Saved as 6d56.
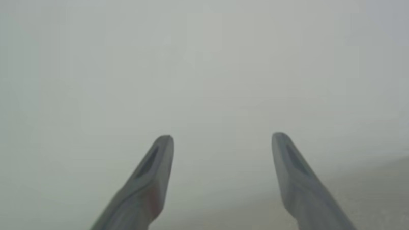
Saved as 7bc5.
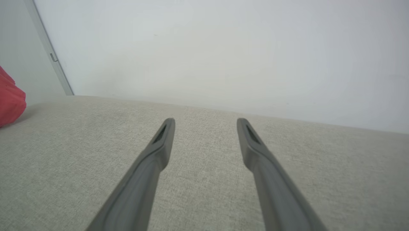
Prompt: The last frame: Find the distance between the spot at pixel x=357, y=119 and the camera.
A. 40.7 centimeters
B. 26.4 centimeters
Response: A.

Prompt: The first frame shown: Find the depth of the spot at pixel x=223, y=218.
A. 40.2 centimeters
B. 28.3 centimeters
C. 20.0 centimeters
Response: A.

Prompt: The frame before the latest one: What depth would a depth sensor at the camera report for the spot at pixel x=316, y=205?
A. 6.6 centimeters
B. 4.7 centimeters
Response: A.

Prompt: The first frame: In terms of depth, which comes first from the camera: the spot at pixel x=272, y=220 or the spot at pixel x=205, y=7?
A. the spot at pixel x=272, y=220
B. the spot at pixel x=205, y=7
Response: A.

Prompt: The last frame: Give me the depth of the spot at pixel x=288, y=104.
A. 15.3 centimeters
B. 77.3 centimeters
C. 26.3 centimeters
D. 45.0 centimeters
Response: D.

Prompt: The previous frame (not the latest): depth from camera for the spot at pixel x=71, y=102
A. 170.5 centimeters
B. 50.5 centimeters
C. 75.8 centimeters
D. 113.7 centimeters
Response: B.

